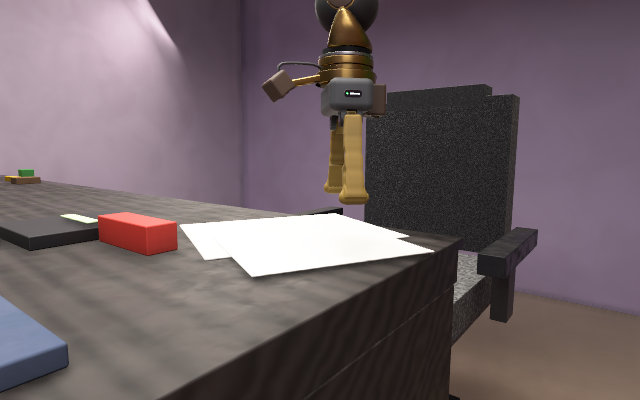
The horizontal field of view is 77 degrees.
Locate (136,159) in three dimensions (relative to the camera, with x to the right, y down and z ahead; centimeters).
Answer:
(-144.6, -31.9, 315.3)

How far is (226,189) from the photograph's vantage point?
153.13 inches

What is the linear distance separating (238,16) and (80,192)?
3.237 meters

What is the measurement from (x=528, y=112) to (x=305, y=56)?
72.68 inches

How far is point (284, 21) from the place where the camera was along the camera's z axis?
3.529 metres

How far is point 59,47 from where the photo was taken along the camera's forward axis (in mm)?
2672

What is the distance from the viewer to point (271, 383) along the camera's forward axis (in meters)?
0.263

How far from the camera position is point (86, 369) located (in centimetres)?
22.3

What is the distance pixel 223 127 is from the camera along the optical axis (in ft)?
12.470

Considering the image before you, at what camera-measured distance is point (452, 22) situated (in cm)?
265.7

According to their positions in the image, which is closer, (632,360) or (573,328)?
(632,360)

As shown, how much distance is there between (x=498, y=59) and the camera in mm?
2509

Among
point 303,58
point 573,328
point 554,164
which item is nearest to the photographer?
point 573,328

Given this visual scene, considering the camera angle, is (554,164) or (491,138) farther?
(554,164)

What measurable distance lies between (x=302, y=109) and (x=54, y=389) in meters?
3.416

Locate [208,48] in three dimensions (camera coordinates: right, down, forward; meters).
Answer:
(-1.003, -1.363, 3.597)

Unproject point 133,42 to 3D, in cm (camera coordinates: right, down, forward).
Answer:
(-142.7, -120.5, 306.0)

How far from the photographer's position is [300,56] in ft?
11.348

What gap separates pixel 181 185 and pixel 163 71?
953mm

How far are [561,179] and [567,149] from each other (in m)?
0.177

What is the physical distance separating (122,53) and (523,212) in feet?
9.970

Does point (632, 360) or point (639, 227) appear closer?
point (632, 360)

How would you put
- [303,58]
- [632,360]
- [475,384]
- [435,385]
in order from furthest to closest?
[303,58] > [632,360] > [475,384] > [435,385]
